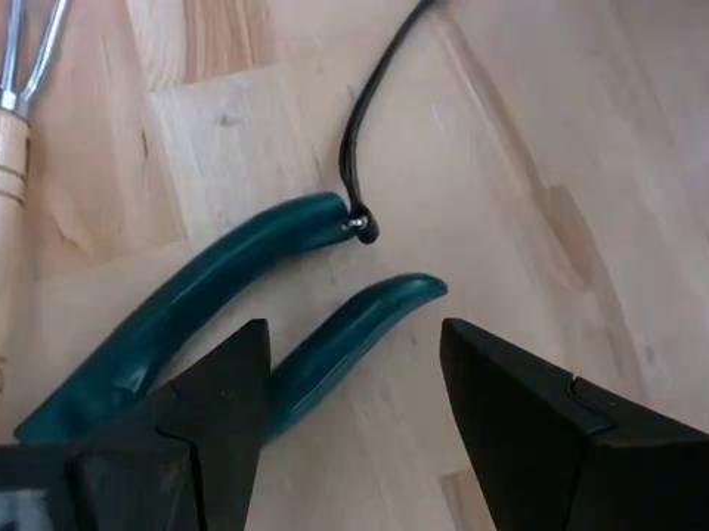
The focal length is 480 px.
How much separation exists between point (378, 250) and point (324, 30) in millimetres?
75

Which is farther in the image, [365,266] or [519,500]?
[365,266]

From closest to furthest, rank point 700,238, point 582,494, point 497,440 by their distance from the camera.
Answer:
point 582,494
point 497,440
point 700,238

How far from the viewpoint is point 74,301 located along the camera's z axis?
123 millimetres

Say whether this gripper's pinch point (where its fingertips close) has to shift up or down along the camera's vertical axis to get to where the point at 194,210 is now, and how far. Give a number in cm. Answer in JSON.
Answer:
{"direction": "up", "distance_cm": 3.3}

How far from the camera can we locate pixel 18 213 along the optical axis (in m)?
0.122

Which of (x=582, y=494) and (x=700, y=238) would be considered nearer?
(x=582, y=494)

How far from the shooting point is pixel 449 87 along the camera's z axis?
0.152 metres

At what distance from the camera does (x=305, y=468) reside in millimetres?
119

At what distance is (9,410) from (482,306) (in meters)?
0.125

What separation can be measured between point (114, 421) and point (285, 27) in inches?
5.21

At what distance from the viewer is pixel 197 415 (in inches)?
2.48

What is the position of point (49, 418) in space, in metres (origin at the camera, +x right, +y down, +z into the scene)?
(-0.068, 0.034, 0.103)

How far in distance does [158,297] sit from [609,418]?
0.313ft

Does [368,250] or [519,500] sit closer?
[519,500]

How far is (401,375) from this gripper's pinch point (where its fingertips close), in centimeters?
2.2

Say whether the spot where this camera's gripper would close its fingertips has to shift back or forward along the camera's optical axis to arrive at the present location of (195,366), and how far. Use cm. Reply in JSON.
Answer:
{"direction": "back", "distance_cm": 3.1}

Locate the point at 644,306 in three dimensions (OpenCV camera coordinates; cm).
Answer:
(8.1, 1.1, 13.9)

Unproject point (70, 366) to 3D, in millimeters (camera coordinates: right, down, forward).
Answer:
(-73, 26, 118)

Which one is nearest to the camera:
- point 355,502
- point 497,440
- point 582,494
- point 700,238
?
point 582,494

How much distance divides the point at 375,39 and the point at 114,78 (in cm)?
8.2

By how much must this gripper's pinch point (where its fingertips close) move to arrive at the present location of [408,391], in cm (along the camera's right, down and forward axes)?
(1.1, 1.5, 1.7)

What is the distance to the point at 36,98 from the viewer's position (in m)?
0.136

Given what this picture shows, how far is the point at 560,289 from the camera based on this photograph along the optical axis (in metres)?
0.138

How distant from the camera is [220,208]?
5.26 inches

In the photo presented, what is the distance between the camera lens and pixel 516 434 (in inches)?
3.06
